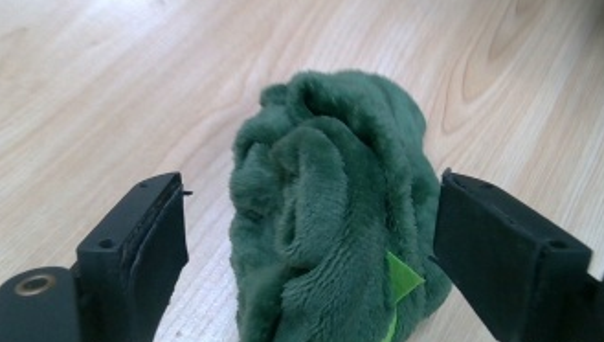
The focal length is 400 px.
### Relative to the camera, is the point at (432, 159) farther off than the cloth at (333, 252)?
yes

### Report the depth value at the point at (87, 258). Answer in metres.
0.065

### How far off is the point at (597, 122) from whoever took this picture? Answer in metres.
0.257

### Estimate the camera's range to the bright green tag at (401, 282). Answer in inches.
5.7

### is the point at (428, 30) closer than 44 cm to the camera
yes

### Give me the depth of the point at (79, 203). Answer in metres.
0.212

